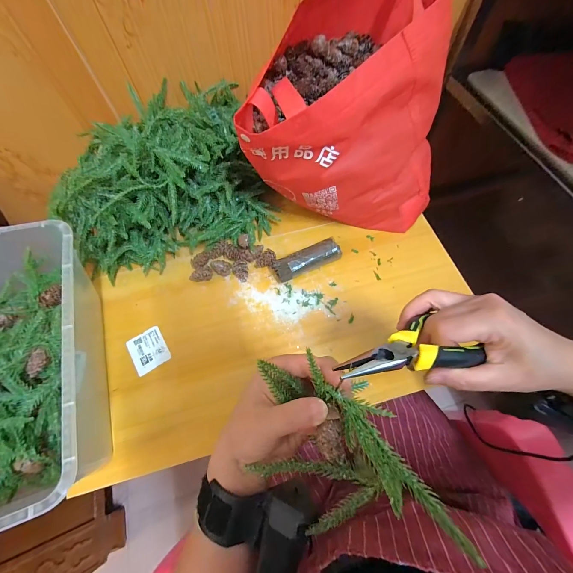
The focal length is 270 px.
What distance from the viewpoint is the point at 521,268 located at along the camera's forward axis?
59.6cm

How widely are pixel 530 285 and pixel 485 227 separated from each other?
0.16 metres

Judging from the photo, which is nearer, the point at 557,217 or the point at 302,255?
the point at 302,255

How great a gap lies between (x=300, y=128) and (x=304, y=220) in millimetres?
202

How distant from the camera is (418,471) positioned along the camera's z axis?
1.180ft

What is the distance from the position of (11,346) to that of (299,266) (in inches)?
13.75

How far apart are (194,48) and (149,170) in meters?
0.27

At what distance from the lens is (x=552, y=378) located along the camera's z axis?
193 millimetres

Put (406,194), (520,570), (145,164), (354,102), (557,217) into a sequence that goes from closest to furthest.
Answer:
1. (520,570)
2. (354,102)
3. (145,164)
4. (406,194)
5. (557,217)

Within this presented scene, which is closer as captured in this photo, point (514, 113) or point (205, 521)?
point (205, 521)

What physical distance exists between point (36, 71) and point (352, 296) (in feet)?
2.08

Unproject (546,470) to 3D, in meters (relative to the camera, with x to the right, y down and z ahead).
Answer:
(0.305, 0.216, 0.321)

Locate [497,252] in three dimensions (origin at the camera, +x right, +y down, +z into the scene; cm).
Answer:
(50.1, -8.2, 64.8)

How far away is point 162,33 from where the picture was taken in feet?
1.49

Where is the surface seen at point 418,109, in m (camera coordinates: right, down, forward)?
(0.180, -0.242, 0.374)

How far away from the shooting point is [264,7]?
46.2 cm

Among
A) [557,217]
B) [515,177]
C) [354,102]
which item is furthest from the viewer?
[515,177]

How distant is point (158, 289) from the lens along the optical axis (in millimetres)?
444

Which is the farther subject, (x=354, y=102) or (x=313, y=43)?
(x=313, y=43)

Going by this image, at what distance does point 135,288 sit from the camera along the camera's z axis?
1.463 feet

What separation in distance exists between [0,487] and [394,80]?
2.083 feet

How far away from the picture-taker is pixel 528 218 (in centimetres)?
54.7

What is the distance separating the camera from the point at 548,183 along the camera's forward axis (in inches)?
18.83
